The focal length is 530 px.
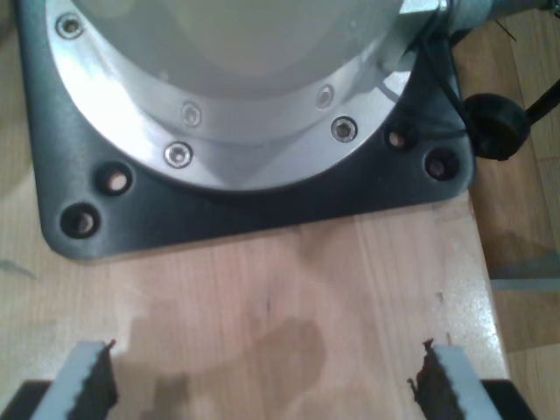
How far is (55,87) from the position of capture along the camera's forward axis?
0.578ft

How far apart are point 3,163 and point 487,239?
95.3 cm

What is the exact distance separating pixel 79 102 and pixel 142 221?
41 mm

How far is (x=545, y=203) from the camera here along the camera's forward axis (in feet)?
3.351

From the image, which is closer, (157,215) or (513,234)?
(157,215)

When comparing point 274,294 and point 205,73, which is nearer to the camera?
point 205,73

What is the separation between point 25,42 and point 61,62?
0.075ft

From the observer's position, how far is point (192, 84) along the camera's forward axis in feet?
0.325

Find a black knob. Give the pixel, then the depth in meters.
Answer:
[494, 128], 0.191 meters

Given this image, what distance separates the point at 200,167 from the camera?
0.163m

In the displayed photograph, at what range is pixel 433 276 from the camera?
188 millimetres

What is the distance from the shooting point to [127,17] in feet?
0.257

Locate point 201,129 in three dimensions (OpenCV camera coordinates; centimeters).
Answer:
(-1.9, -2.0, 12.8)

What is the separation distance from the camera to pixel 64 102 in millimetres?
176

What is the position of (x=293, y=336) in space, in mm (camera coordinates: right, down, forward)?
(4, 42, 181)

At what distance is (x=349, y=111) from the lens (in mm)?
135

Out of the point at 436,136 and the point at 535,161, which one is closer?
the point at 436,136

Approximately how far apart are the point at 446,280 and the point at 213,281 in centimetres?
8.1
